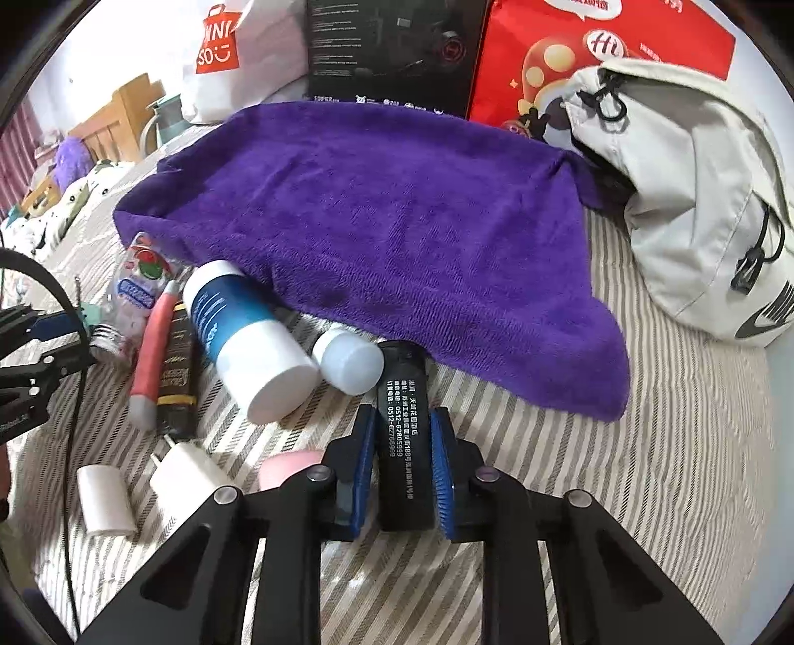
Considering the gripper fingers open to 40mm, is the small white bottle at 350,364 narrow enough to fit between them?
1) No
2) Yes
2) Yes
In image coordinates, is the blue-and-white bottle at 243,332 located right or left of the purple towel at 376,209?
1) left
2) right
1) left
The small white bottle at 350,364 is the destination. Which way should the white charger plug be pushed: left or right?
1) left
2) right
2) right
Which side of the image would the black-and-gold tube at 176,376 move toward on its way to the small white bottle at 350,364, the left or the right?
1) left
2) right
2) right
